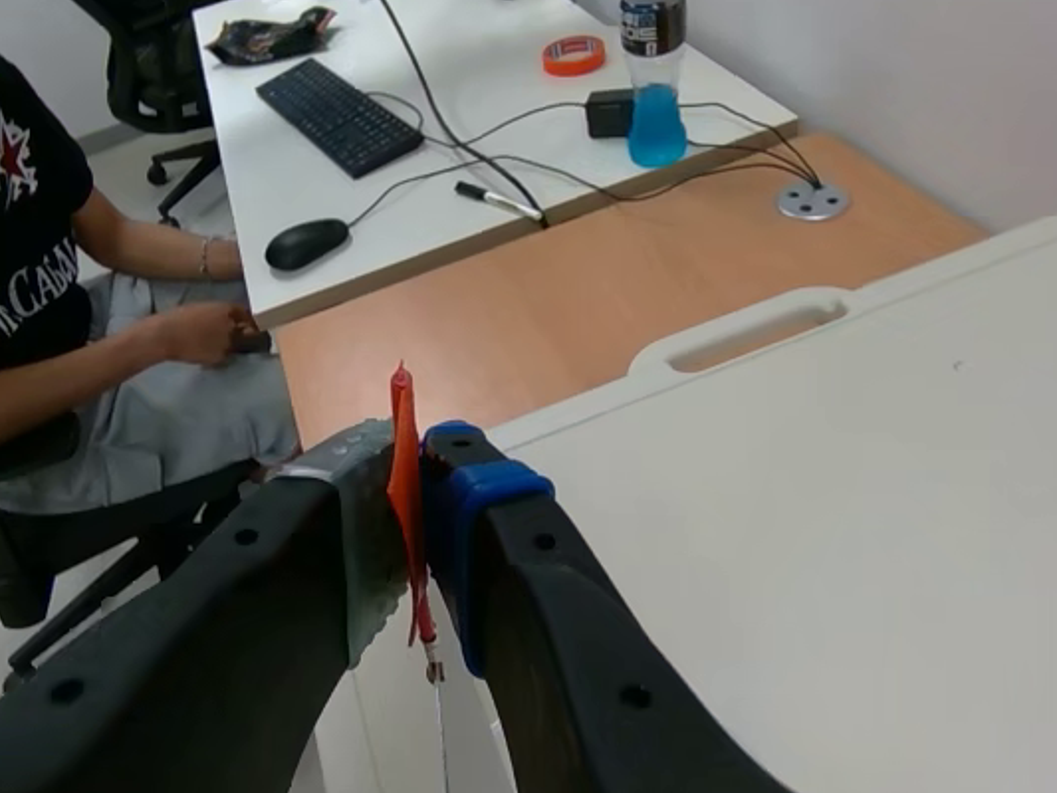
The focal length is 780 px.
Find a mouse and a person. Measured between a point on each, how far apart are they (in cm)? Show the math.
Mouse: pixel (306, 246), depth ~ 90.7 cm
Person: pixel (8, 260), depth ~ 96.0 cm
Gap in the image plane ~ 38.8 cm
Depth gap = 96.0 - 90.7 = 5.3 cm
Straight-line distance = sqrt(gap in the image plane**2 + depth gap**2) = sqrt(38.8**2 + 5.3**2) = 39.2 cm
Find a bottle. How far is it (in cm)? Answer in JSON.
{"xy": [655, 64], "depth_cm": 83.6}
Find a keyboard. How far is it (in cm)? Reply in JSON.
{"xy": [338, 113], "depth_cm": 112.7}
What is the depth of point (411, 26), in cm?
132.0
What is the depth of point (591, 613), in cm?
7.7
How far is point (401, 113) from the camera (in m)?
1.11
